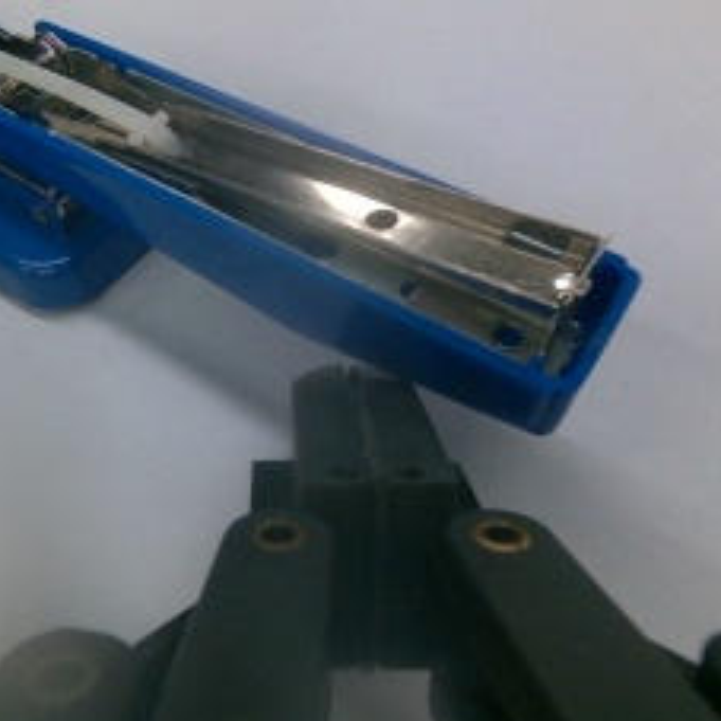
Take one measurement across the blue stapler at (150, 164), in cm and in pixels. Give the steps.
True size ≈ 4.2 cm
Edges: (102, 292), (183, 81)
Size in the image = sqrt((183 - 102)^2 + (292 - 81)^2) = 226 px
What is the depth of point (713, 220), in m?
0.142
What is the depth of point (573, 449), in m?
0.115
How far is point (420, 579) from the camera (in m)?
0.073
